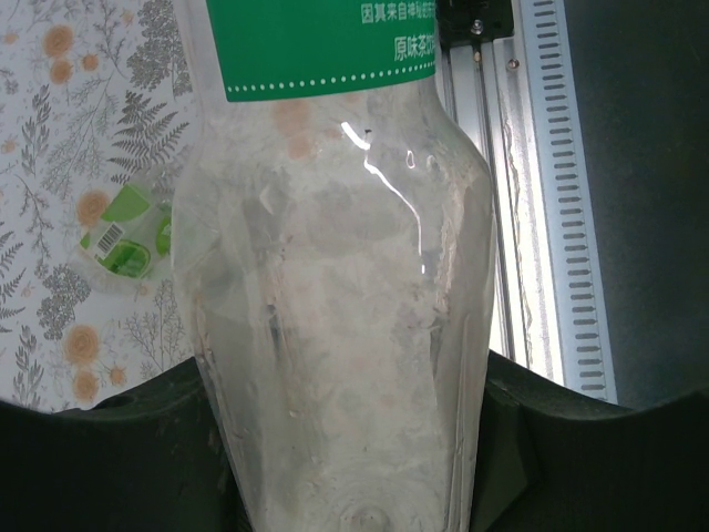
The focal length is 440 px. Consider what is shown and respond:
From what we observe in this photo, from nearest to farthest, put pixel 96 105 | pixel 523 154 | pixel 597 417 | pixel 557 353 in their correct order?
pixel 597 417 < pixel 557 353 < pixel 523 154 < pixel 96 105

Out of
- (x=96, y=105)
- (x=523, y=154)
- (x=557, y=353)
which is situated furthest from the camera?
(x=96, y=105)

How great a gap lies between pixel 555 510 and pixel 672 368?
39.4 cm

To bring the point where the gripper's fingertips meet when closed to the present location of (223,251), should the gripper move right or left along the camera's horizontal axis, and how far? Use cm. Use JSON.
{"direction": "left", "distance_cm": 2.2}

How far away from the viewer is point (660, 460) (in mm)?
39

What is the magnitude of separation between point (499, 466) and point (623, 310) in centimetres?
36.5

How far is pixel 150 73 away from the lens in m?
0.482

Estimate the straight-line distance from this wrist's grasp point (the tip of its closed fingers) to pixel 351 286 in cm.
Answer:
8.5

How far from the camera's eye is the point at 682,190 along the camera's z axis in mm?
380

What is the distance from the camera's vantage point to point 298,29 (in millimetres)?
54

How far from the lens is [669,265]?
1.226ft

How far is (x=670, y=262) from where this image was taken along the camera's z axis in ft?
1.226

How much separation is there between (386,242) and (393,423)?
0.102ft

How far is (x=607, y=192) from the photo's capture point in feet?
1.278

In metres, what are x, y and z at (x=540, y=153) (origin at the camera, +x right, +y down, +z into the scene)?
(0.177, -0.106, 0.403)

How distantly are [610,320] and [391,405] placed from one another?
376mm

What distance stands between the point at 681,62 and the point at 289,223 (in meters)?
0.488

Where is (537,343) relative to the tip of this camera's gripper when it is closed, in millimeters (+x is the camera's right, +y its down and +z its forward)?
(164, 48, 232)

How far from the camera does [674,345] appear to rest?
1.198 feet

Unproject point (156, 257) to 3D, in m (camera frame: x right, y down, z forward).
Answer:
(-0.197, -0.009, 0.439)

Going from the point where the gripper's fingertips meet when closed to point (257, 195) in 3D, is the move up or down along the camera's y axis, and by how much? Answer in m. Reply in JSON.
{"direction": "up", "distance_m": 0.029}

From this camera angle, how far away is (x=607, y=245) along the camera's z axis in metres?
0.384

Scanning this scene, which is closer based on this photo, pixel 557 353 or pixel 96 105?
pixel 557 353

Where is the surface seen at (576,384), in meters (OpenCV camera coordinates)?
(0.196, 0.101, 0.372)

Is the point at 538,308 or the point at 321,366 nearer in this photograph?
the point at 321,366
